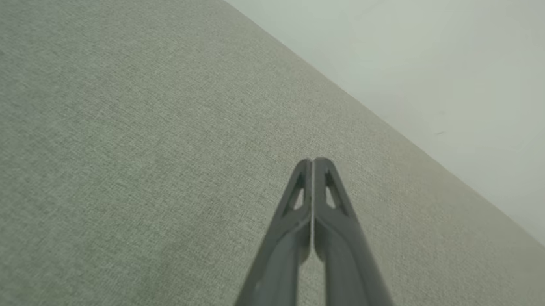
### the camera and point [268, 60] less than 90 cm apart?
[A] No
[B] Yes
B

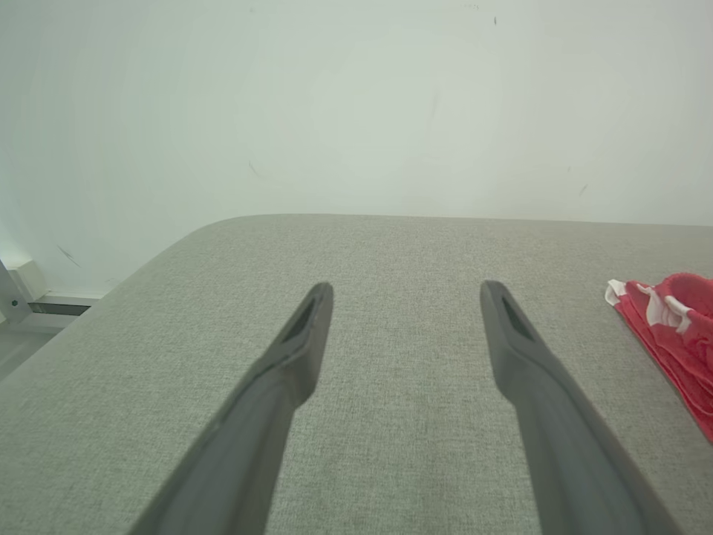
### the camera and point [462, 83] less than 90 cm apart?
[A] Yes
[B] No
A

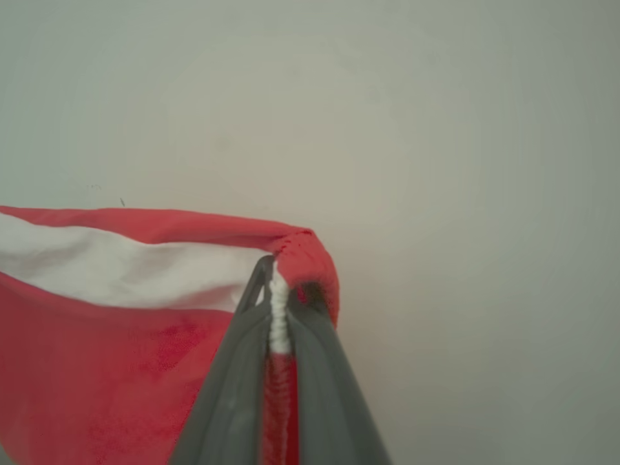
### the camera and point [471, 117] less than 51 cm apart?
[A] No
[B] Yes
B

